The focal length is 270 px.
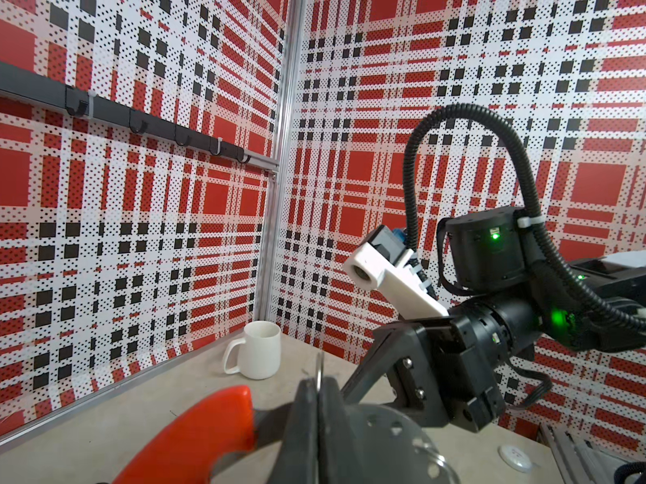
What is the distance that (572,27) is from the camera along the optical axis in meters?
0.53

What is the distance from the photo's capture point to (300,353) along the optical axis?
70.0 centimetres

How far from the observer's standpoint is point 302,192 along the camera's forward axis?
0.81 meters

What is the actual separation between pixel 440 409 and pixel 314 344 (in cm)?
65.0

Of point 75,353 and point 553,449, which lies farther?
point 553,449

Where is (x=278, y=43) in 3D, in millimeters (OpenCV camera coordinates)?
(-123, -511, 744)

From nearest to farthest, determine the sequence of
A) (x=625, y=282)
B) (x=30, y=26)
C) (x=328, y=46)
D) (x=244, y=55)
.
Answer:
(x=625, y=282) < (x=30, y=26) < (x=244, y=55) < (x=328, y=46)

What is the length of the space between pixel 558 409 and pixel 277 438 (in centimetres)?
73.0

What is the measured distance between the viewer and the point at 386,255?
0.23 m

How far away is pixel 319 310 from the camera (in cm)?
80.6

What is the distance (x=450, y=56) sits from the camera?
62.1 centimetres

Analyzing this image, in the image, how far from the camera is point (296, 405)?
8.0cm

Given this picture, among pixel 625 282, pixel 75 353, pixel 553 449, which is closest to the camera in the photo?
pixel 625 282

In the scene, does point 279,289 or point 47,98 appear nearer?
point 47,98

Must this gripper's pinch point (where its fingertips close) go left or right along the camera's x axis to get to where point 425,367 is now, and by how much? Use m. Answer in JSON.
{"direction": "right", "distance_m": 0.080}

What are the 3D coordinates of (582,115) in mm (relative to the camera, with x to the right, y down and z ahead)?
(497, -227, 531)

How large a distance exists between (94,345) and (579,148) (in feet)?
3.23

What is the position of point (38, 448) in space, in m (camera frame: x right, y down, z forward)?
(-0.391, 0.265, 0.368)

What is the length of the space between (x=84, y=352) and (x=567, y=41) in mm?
1061

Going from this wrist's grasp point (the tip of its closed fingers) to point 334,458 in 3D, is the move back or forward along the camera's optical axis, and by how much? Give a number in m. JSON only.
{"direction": "back", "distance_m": 0.034}

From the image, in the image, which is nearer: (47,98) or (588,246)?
(47,98)

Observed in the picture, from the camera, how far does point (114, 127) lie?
1.448ft

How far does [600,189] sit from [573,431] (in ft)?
1.50

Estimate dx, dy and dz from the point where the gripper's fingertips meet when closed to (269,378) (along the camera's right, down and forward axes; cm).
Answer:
(-11.1, 22.3, 48.7)

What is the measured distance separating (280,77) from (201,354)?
720 mm

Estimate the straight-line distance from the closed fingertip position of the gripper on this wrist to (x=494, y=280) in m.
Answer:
0.21

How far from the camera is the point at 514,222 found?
234 millimetres
